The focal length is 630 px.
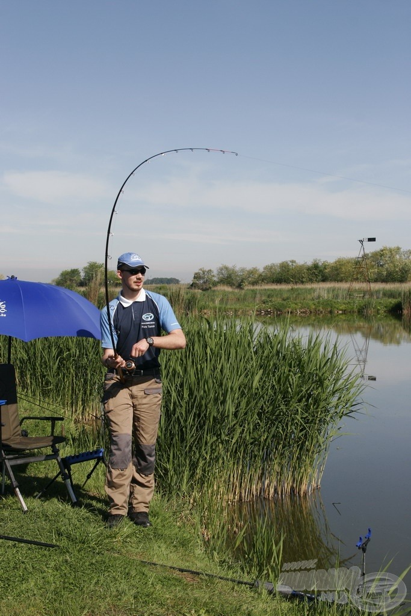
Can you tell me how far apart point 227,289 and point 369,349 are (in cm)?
1730

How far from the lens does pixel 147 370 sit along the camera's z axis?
3.98m

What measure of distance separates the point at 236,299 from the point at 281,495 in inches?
931

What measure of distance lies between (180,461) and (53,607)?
2.26 m

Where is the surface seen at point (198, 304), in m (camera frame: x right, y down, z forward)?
(-0.10, -0.05, 8.28)

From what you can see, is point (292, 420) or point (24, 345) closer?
point (292, 420)

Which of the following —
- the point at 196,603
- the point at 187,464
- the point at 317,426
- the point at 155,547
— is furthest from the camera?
the point at 317,426

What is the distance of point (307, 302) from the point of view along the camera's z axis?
3447 centimetres

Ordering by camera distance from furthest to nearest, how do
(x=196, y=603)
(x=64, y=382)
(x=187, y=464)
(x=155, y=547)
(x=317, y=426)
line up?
1. (x=64, y=382)
2. (x=317, y=426)
3. (x=187, y=464)
4. (x=155, y=547)
5. (x=196, y=603)

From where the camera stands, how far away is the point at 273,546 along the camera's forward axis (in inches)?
164

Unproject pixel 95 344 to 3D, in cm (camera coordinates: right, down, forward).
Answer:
(-139, 47, 791)

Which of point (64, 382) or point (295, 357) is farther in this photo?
point (64, 382)

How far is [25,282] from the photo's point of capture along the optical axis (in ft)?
15.9

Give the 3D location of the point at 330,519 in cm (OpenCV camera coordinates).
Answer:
(120, 203, 600)

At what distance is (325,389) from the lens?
20.0ft

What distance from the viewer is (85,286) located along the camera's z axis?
17906mm

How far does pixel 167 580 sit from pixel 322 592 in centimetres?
101

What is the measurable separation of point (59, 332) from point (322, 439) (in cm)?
302

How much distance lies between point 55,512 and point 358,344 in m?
15.8

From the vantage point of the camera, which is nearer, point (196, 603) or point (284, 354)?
point (196, 603)

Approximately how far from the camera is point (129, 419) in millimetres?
3955

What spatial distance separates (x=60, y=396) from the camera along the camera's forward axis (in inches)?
323

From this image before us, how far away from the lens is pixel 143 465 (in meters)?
4.07
